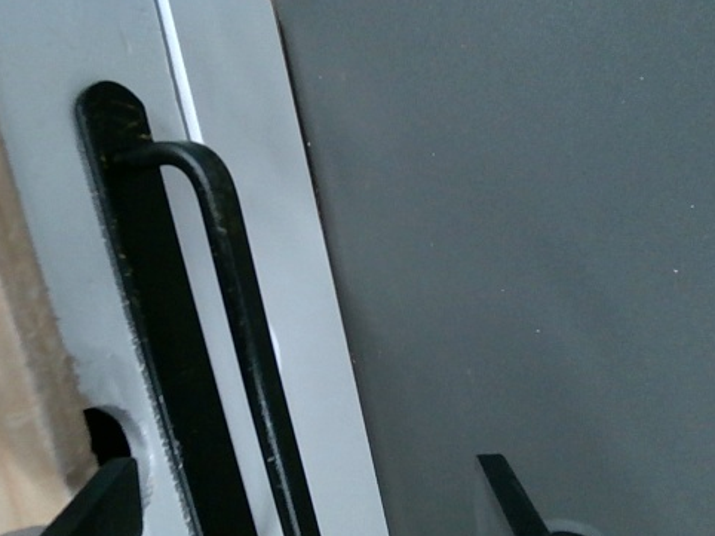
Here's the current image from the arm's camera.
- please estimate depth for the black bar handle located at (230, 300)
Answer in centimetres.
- 16.7 cm.
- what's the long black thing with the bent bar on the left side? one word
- Handle
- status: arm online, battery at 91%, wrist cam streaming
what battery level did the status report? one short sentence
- The battery is at 91%.
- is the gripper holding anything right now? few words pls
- No, nothing between the fingers
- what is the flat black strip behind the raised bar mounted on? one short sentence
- It is mounted on a pale grey-white panel.
